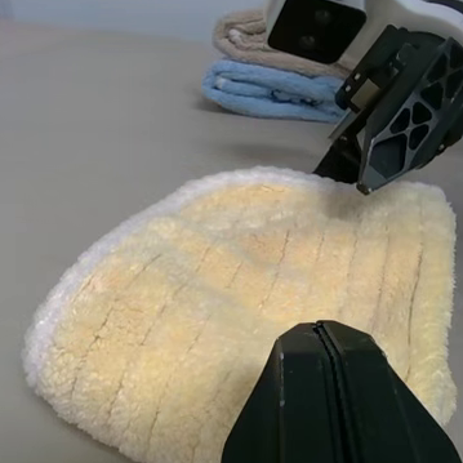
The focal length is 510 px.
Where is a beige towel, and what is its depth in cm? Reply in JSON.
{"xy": [150, 341], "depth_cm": 14.1}
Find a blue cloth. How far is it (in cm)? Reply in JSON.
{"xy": [250, 89], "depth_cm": 39.9}
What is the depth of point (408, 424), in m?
0.066
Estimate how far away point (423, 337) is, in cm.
15.5
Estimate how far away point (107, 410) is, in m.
0.135
